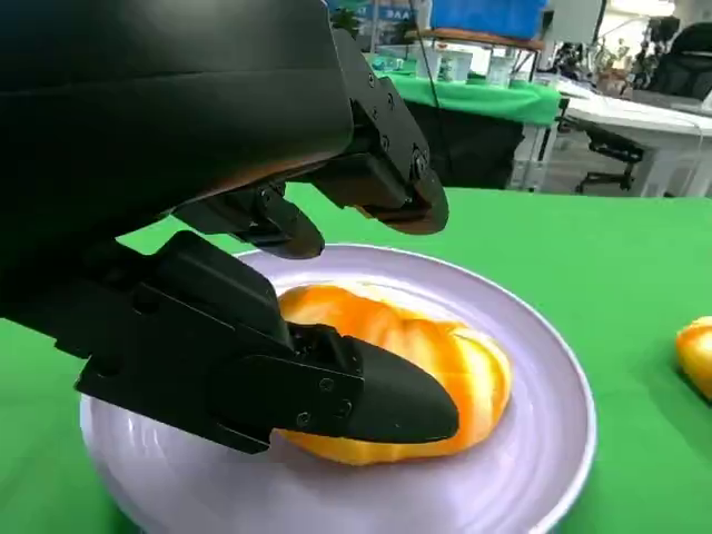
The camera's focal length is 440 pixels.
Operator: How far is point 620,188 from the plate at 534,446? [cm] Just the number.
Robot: 354.1
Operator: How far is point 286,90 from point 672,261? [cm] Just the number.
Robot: 40.1
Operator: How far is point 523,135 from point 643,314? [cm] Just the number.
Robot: 72.0
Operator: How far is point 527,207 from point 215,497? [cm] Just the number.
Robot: 42.5
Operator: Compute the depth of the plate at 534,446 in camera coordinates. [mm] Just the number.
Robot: 168
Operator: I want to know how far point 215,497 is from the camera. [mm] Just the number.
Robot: 140
